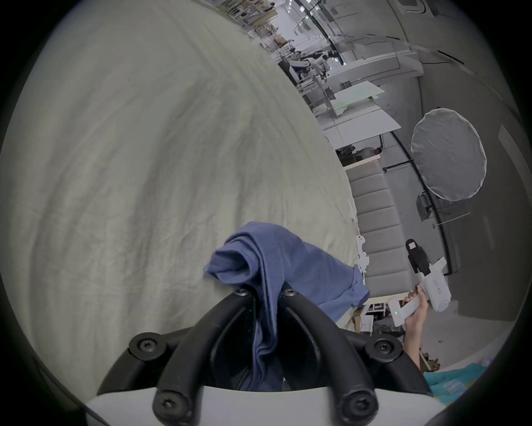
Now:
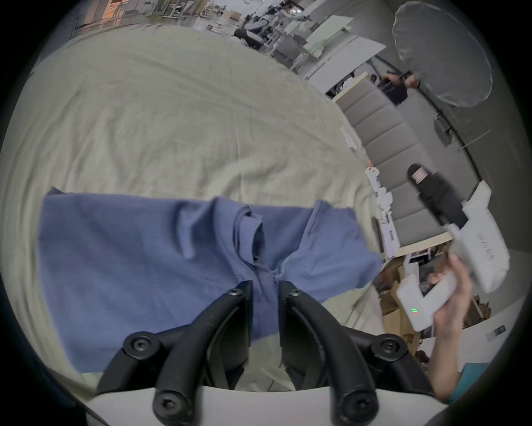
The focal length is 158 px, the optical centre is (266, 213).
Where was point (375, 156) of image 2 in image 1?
[364, 225]
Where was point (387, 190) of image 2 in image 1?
[367, 255]
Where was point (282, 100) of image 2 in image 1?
[328, 179]
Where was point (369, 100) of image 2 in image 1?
[373, 179]
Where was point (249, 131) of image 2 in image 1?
[324, 212]
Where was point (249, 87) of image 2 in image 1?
[319, 167]
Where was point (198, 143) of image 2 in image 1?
[314, 221]
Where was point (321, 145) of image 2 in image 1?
[341, 219]
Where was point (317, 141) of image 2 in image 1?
[340, 216]
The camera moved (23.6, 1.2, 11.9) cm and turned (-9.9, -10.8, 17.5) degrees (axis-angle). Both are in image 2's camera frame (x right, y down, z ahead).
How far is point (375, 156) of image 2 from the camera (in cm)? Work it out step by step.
Same point in image 1: (364, 225)
Lens distortion: too large to triangulate
Depth ~ 74.9 cm
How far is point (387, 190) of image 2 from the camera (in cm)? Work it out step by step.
Same point in image 1: (367, 255)
Lens distortion: too large to triangulate
Depth ~ 70.3 cm
